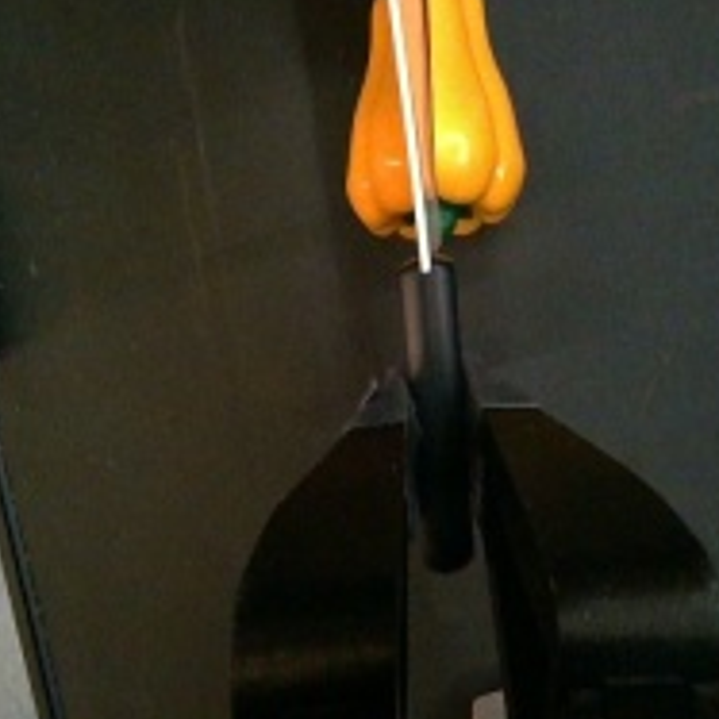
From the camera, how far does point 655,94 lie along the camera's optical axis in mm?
195

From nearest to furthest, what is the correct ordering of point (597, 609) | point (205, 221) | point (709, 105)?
point (597, 609) → point (709, 105) → point (205, 221)

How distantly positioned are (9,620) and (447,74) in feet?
1.190

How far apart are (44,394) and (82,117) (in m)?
0.083

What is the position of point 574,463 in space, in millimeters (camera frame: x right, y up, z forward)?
(35, -13, 97)

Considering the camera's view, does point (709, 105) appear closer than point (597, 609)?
No

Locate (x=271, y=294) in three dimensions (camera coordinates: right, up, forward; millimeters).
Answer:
(-33, 18, 229)

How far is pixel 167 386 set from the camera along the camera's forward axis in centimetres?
24.1

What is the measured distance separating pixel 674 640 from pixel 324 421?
0.169 meters

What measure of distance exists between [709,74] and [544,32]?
5.6cm

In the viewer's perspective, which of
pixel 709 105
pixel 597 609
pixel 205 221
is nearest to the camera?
pixel 597 609

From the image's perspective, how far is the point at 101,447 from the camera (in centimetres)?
24.9

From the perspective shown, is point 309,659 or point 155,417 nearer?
point 309,659

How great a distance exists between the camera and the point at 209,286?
0.233m

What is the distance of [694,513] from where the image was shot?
208 mm

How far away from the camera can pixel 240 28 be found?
220 mm

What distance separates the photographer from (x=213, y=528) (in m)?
0.245

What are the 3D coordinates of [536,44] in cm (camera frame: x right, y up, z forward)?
(6.1, 8.1, 20.1)

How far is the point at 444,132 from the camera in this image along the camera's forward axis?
0.161 meters

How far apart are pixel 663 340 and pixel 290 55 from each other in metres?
0.153

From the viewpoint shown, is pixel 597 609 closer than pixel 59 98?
Yes

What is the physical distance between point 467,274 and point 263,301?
76 mm

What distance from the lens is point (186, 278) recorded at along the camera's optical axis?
0.235 metres
